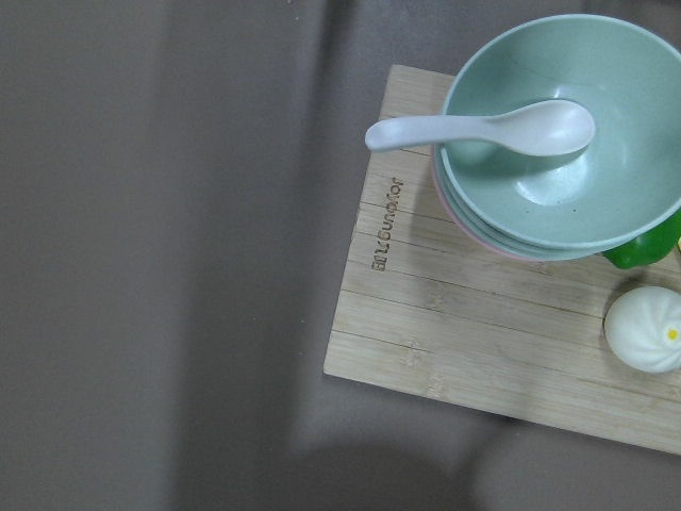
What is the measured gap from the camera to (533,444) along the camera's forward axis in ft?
1.22

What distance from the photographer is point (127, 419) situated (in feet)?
1.25

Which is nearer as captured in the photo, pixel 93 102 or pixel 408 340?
pixel 408 340

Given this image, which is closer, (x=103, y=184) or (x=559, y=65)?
(x=559, y=65)

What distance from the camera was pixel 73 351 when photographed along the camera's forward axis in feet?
1.26

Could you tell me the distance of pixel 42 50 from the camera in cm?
39.4

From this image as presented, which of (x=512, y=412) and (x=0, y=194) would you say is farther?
(x=0, y=194)

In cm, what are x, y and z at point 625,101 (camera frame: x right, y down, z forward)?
(17.0, -9.2, 29.5)

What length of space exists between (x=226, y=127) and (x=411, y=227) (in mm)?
165

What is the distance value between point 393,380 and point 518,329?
0.10 metres

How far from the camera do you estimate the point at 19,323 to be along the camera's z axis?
1.272 feet

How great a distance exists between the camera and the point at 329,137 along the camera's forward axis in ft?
1.26

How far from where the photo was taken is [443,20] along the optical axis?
1.260 ft

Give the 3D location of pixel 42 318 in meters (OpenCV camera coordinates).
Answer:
(-0.236, 0.051, 0.387)

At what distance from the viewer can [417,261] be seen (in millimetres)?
368

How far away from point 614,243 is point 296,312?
0.22 metres

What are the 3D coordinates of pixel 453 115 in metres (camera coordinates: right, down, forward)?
(0.066, -0.081, 0.288)

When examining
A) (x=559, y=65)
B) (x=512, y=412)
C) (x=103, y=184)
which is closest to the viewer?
(x=559, y=65)

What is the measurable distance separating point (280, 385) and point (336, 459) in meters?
0.07

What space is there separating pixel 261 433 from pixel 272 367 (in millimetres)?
51

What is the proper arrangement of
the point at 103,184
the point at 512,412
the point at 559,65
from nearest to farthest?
the point at 559,65, the point at 512,412, the point at 103,184

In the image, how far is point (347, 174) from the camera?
0.38 metres

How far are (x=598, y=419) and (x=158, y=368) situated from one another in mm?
335
